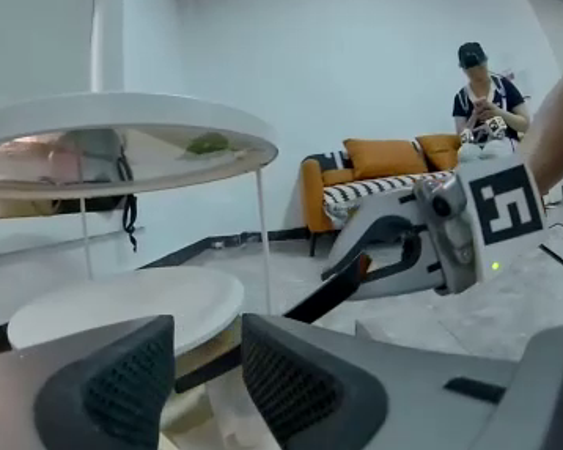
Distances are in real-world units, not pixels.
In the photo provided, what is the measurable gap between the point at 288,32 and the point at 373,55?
0.786 meters

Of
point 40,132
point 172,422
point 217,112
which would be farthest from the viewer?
point 172,422

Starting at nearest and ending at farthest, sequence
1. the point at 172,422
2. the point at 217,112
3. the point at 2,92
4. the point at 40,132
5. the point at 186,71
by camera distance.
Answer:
the point at 40,132 < the point at 217,112 < the point at 172,422 < the point at 2,92 < the point at 186,71

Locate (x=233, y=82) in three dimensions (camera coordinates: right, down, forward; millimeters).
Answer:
(-371, -1278, 1901)

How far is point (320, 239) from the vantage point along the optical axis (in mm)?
1881

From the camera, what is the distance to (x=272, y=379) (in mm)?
86

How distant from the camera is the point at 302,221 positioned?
205.1cm

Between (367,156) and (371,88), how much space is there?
0.727m

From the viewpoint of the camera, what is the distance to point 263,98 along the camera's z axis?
1.921 m

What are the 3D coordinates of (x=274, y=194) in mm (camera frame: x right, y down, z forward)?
(-54, -256, 2022)

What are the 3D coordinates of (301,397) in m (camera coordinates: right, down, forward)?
(0.009, 0.056, 0.073)

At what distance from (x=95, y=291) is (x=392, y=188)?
138.5cm

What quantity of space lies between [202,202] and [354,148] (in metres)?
1.258

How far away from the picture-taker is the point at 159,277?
0.523 metres

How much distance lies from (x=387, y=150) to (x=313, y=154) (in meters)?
0.572

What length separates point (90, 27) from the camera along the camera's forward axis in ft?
2.681

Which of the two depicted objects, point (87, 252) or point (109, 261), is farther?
point (109, 261)

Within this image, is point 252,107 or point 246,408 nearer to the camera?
point 246,408

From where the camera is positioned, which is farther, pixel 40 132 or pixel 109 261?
pixel 109 261

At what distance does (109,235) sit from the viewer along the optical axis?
0.805 metres

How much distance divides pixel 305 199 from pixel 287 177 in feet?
2.157

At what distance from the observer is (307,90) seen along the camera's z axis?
1914mm

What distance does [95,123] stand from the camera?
12.1 cm
